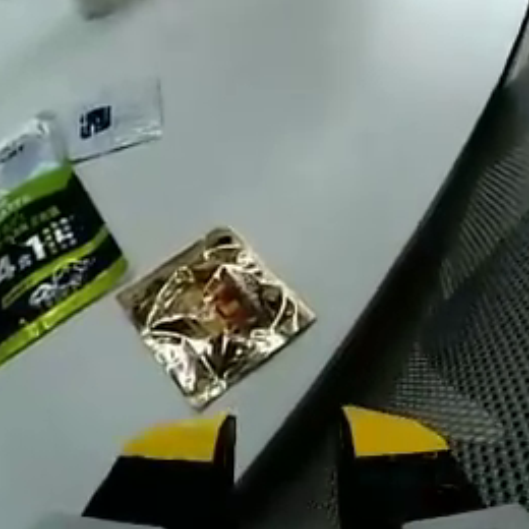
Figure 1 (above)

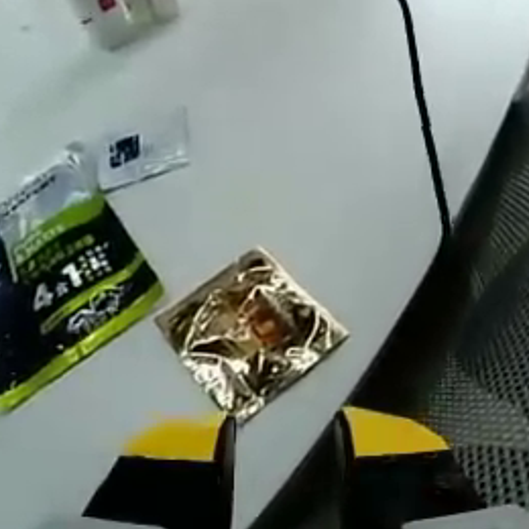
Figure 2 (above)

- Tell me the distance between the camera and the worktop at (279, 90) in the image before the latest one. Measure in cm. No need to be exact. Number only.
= 26
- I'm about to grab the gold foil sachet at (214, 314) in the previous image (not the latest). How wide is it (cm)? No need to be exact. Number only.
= 6
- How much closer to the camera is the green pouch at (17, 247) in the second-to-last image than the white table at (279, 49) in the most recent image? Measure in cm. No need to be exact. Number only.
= 12
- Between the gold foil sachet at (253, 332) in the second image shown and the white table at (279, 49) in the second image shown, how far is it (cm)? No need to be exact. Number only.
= 23
